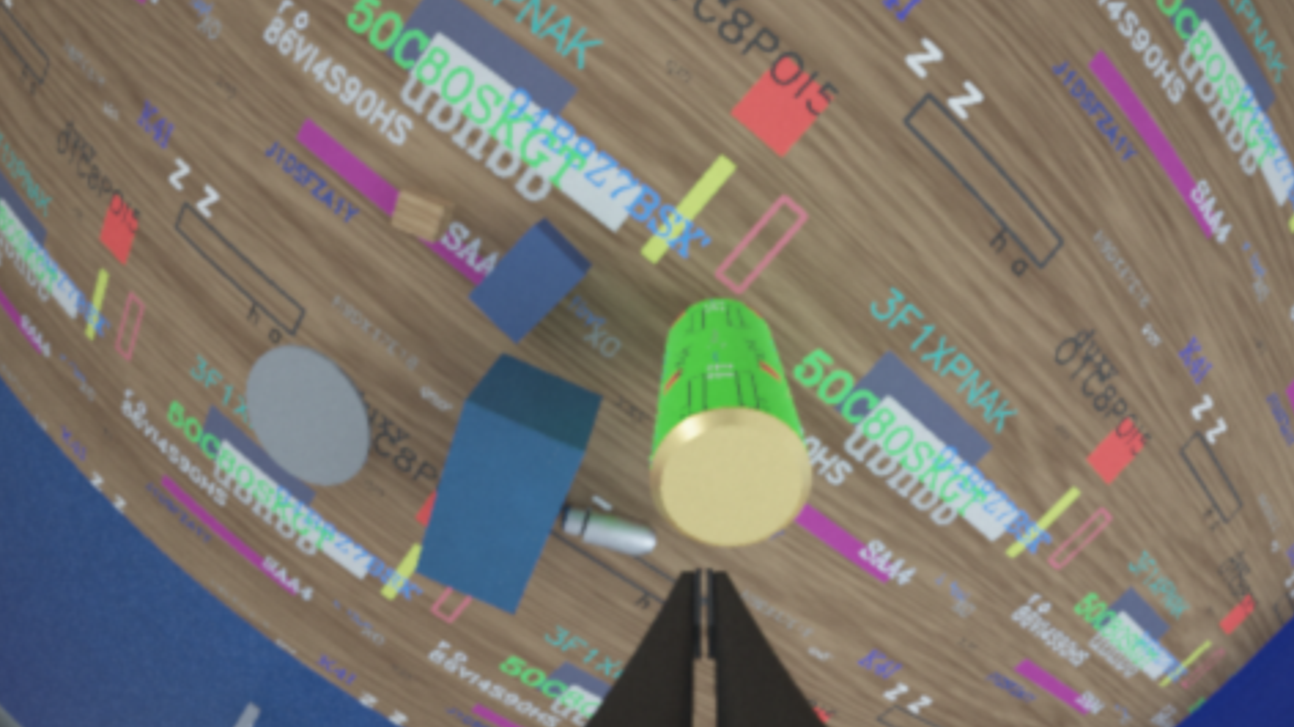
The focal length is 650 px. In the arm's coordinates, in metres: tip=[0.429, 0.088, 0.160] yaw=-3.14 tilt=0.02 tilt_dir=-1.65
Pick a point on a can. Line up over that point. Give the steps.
Can: pixel (727, 432)
Spot straight below the gripper: (700, 287)
Offset right in the image ≈ 0.008 m
Offset up in the image ≈ -0.010 m
Image right, in the arm's axes = (cos(yaw), sin(yaw)) = (cos(-3.14), sin(-3.14)) = (-1.000, -0.002)
Image up, in the arm's axes = (-sin(yaw), cos(yaw)) = (0.002, -1.000)
Move = offset right × image right + offset up × image up = 0.008 × (-1.000, -0.002) + (-0.010) × (0.002, -1.000) = (-0.008, 0.010) m
Goal = tip + move = (0.429, 0.088) + (-0.008, 0.010) = (0.421, 0.098) m
Distance to move = √((-0.008)² + 0.010²) = 0.013 m
Lined up already (within 0.02 m)? 0.013 < 0.02, so yes
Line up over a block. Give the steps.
Block: pixel (530, 281)
Spot straight below the gripper: (700, 287)
Offset right in the image ≈ -0.079 m
Offset up in the image ≈ 0.010 m
Image right, in the arm's axes = (cos(yaw), sin(yaw)) = (cos(-3.14), sin(-3.14)) = (-1.000, -0.002)
Image up, in the arm's axes = (-sin(yaw), cos(yaw)) = (0.002, -1.000)
Move = offset right × image right + offset up × image up = -0.079 × (-1.000, -0.002) + 0.010 × (0.002, -1.000) = (0.079, -0.010) m
Goal = tip + move = (0.429, 0.088) + (0.079, -0.010) = (0.508, 0.078) m
Distance to move = √(0.079² + (-0.010)²) = 0.080 m
Lined up already (within 0.02 m)? 0.080 ≥ 0.02, so no
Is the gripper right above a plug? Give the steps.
Plug: pixel (609, 528)
Spot straight below the gripper: (700, 287)
Offset right in the image ≈ -0.050 m
Offset up in the image ≈ -0.129 m
Image right, in the arm's axes = (cos(yaw), sin(yaw)) = (cos(-3.14), sin(-3.14)) = (-1.000, -0.002)
Image up, in the arm's axes = (-sin(yaw), cos(yaw)) = (0.002, -1.000)
Move = offset right × image right + offset up × image up = -0.050 × (-1.000, -0.002) + (-0.129) × (0.002, -1.000) = (0.050, 0.129) m
Goal = tip + move = (0.429, 0.088) + (0.050, 0.129) = (0.479, 0.217) m
Distance to move = √(0.050² + 0.129²) = 0.138 m
Lined up (within 0.02 m)? 0.138 ≥ 0.02, so no
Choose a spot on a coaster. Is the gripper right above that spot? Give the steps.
Coaster: pixel (308, 415)
Spot straight below the gripper: (700, 287)
Offset right in the image ≈ -0.235 m
Offset up in the image ≈ -0.072 m
Image right, in the arm's axes = (cos(yaw), sin(yaw)) = (cos(-3.14), sin(-3.14)) = (-1.000, -0.002)
Image up, in the arm's axes = (-sin(yaw), cos(yaw)) = (0.002, -1.000)
Move = offset right × image right + offset up × image up = -0.235 × (-1.000, -0.002) + (-0.072) × (0.002, -1.000) = (0.235, 0.072) m
Goal = tip + move = (0.429, 0.088) + (0.235, 0.072) = (0.664, 0.160) m
Distance to move = √(0.235² + 0.072²) = 0.246 m
Lined up (within 0.02 m)? 0.246 ≥ 0.02, so no
